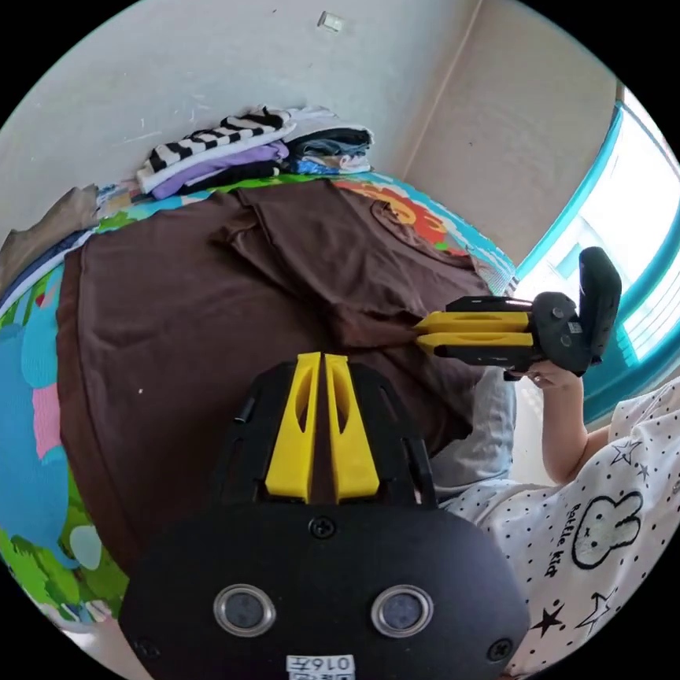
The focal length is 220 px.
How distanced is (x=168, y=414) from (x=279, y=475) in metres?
0.22

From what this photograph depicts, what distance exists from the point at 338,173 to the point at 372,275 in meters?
0.77

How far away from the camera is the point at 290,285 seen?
32.5 centimetres

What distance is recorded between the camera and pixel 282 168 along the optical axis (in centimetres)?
71.6

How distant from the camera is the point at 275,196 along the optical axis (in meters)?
0.50

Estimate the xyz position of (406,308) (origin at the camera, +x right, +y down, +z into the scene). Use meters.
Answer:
(0.103, -0.050, 0.333)

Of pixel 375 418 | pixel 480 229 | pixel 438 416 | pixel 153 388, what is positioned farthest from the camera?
pixel 480 229

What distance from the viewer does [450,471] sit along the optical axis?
491 millimetres

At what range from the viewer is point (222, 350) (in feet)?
0.83

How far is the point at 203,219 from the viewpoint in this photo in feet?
1.33

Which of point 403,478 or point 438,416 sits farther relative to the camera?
point 438,416

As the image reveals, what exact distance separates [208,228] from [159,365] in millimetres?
319

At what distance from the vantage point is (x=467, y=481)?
1.485 feet

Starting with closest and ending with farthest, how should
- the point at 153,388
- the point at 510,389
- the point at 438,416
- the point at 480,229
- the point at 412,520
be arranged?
the point at 412,520 < the point at 153,388 < the point at 438,416 < the point at 510,389 < the point at 480,229

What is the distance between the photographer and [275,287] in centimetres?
32.3

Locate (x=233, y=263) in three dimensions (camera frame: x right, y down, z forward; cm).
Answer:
(-17.9, -13.2, 33.6)

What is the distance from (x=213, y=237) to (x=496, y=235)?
7.199 ft

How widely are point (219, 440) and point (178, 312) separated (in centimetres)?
19.1

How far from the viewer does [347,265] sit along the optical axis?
1.274 feet

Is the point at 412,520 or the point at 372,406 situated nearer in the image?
the point at 412,520

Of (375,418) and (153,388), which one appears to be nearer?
(375,418)

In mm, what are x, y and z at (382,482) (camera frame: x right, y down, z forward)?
(14, 45, 61)

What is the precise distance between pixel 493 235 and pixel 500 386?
1.82 meters
